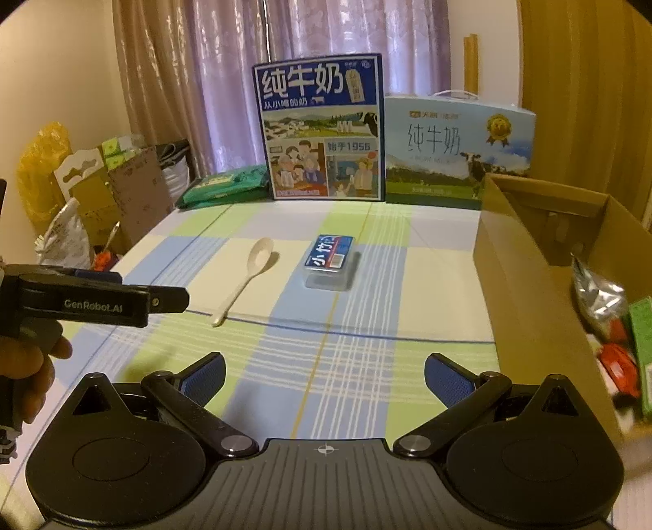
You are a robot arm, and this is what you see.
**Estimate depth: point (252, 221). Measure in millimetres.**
539

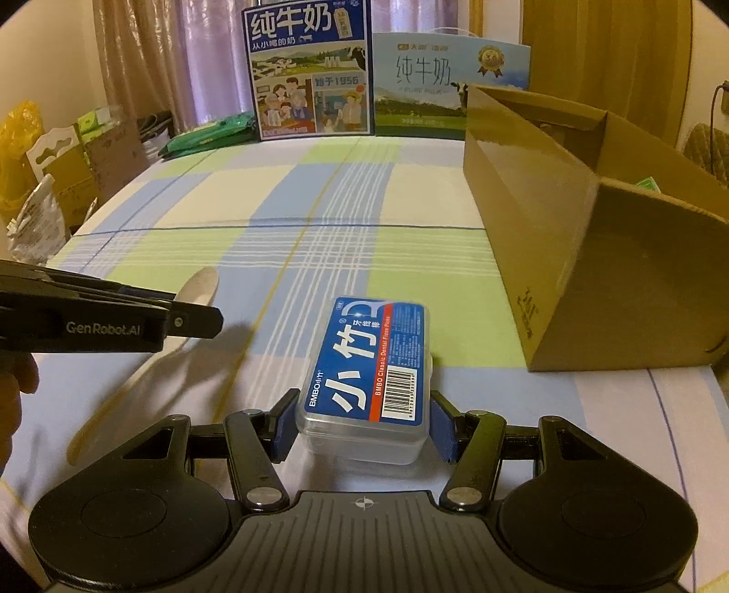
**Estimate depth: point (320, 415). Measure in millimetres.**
116

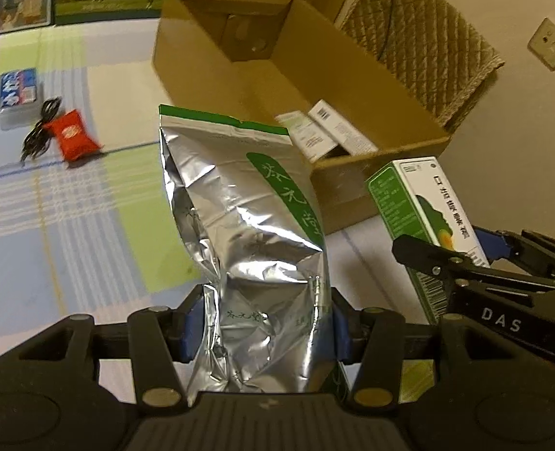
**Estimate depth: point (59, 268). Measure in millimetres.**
271

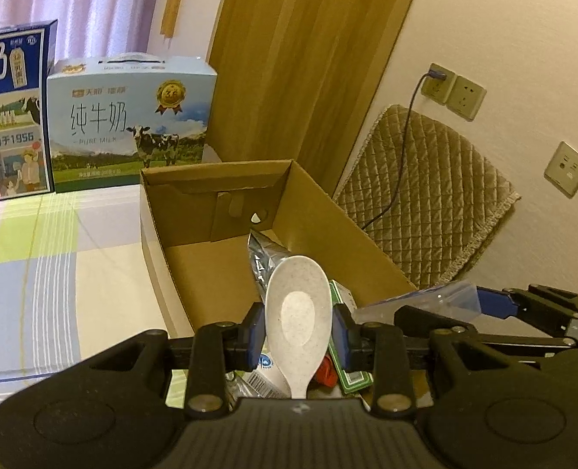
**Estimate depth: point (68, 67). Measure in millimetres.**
356

